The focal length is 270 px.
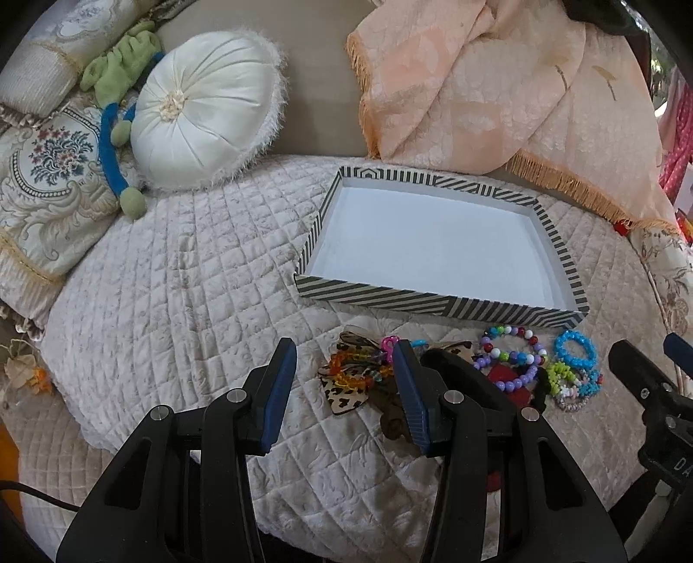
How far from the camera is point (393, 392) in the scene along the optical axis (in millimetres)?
186

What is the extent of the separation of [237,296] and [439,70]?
479mm

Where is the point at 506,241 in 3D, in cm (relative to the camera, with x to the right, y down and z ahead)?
(22.7, -5.9, 31.8)

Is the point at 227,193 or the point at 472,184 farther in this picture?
the point at 227,193

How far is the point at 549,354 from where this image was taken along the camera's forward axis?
21.2 centimetres

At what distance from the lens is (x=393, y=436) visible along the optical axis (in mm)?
155

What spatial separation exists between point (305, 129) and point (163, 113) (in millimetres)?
312

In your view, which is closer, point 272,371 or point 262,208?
point 272,371

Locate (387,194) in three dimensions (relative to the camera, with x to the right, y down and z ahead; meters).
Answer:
(0.067, -0.135, 0.386)

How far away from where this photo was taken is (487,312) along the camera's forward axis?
0.23 meters

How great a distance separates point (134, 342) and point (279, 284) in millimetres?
192

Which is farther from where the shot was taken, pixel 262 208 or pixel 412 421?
pixel 262 208

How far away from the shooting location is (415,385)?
83 millimetres

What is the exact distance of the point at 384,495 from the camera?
0.15 meters

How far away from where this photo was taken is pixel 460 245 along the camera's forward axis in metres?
0.31

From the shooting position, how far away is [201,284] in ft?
0.95

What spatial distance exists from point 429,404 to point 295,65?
60.1 centimetres

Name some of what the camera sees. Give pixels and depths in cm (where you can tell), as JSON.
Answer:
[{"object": "multicolour bead bracelet", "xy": [511, 347]}, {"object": "striped tray", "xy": [433, 303], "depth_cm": 23.6}, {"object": "green plush toy", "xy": [121, 74]}, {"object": "round white cushion", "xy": [204, 117], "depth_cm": 36.1}, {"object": "peach fringed blanket", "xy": [498, 87], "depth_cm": 31.6}, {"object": "blue bead bracelet", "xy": [576, 349]}]
